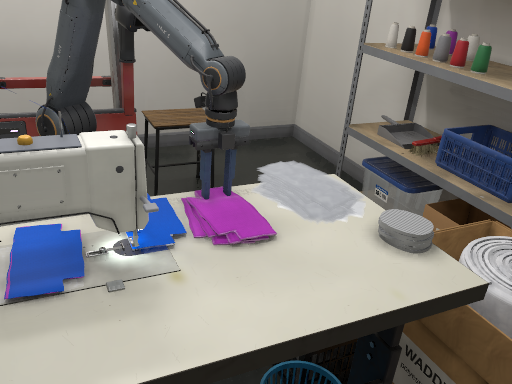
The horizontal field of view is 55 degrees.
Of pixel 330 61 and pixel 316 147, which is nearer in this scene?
pixel 330 61

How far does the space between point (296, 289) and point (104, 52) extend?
262.9 centimetres

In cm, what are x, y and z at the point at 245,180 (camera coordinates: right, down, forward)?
(-6.7, -7.3, 309.8)

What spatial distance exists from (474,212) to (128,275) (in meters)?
1.986

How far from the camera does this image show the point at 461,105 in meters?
2.455

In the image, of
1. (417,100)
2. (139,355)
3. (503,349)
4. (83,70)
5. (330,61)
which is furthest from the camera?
(330,61)

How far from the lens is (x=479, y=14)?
2301 mm

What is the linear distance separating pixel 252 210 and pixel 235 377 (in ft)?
2.671

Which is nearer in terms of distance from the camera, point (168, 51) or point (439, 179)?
point (439, 179)

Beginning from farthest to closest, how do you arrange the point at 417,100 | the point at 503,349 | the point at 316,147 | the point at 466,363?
the point at 316,147, the point at 417,100, the point at 466,363, the point at 503,349

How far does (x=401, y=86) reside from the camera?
2.813 metres

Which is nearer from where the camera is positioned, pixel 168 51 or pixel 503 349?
pixel 503 349

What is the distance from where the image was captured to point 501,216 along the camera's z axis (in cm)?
181.0

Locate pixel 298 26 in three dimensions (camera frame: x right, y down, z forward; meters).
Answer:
(0.311, -1.212, 3.567)

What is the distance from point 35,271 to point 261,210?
1.632 ft

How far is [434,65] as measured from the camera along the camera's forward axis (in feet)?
6.602

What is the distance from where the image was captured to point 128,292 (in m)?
0.821

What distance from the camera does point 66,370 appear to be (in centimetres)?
66.1

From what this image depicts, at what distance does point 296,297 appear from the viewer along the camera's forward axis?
0.850 meters

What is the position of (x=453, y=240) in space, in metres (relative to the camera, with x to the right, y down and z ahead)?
(0.589, 0.145, 1.453)

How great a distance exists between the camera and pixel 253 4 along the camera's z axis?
334.5 cm

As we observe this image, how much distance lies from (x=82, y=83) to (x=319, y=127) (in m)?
2.517

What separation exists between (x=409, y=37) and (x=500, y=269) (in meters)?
1.395
